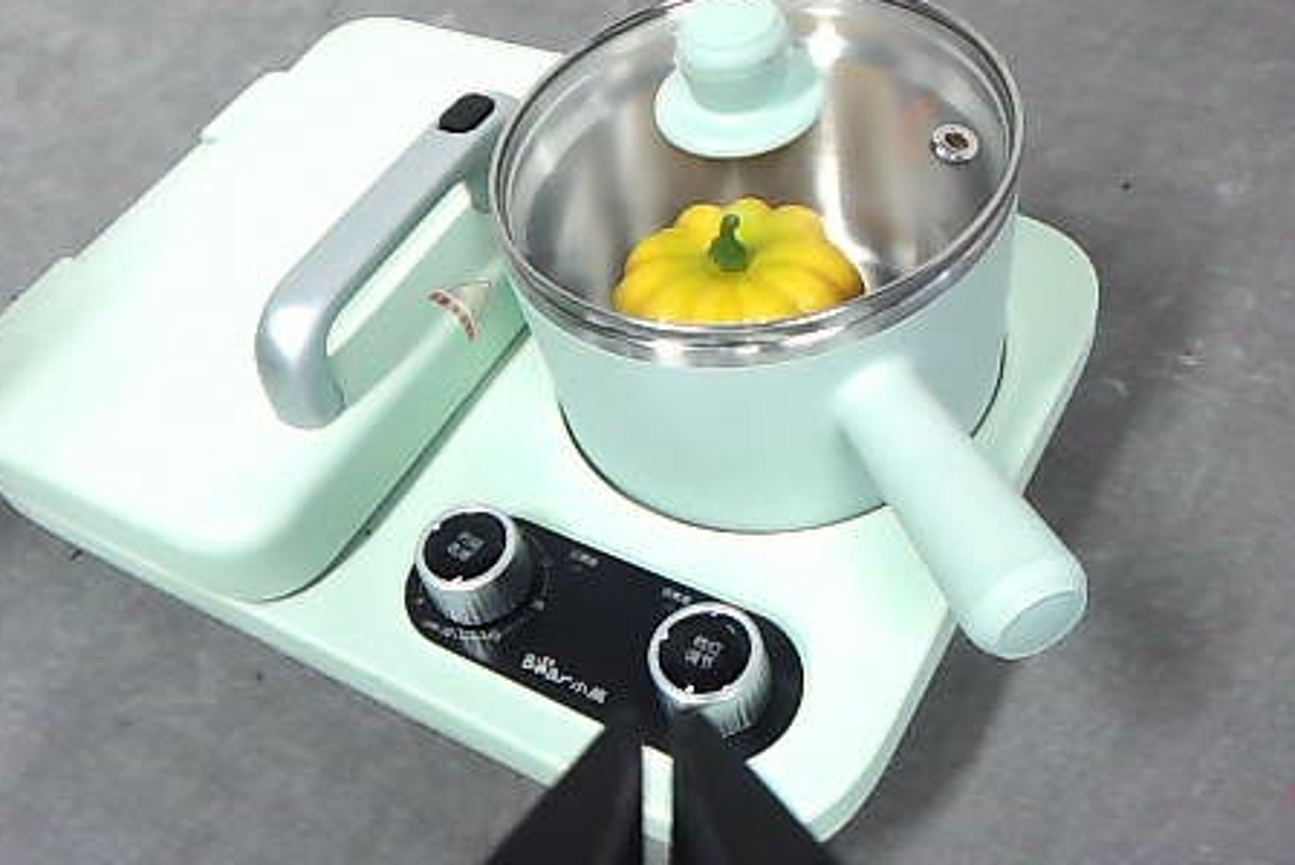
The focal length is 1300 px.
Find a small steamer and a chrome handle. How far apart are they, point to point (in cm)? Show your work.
Small steamer: pixel (773, 406), depth ≈ 35.5 cm
Chrome handle: pixel (351, 270), depth ≈ 41.4 cm
Gap across the image ≈ 13.6 cm
Depth gap = 41.4 - 35.5 = 5.9 cm
Distance = √(gap across the image² + depth gap²) = √(13.6² + 5.9²) = 14.8 cm
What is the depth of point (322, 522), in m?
0.415
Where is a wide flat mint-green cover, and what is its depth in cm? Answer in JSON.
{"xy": [195, 374], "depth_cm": 44.2}
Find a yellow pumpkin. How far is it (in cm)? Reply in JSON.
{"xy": [738, 270], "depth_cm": 39.4}
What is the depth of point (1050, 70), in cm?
60.0
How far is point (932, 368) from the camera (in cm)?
36.5
